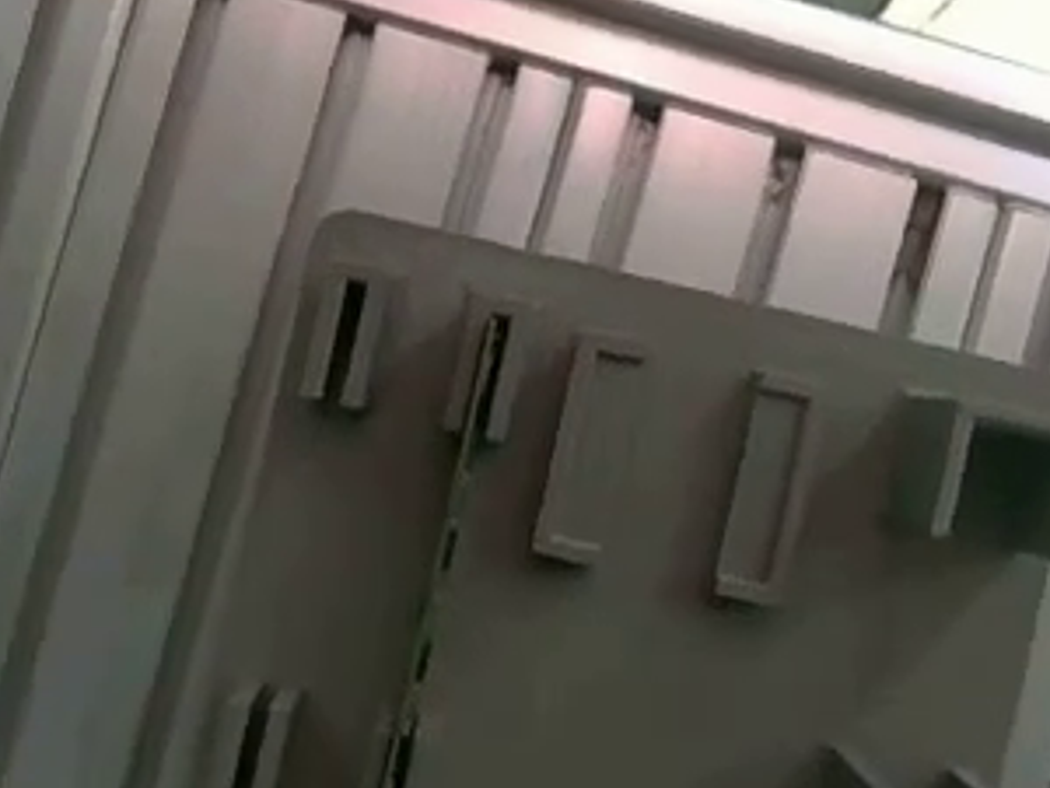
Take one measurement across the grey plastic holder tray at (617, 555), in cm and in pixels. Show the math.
Real span: about 20.2 cm
Opposite edges: (227, 609), (989, 779)
Span in pixels = sqrt((989 - 227)^2 + (779 - 609)^2) = 781 px
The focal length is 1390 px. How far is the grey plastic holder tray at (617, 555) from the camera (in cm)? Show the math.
Depth = focal length * real span / span in pixels = 1390 * 20.2 / 781 = 36.0 cm
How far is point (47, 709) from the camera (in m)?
0.363
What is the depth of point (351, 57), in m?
0.373
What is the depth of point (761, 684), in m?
0.359
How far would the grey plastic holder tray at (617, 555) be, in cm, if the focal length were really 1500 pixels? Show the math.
Depth = focal length * real span / span in pixels = 1500 * 20.2 / 781 = 38.8 cm
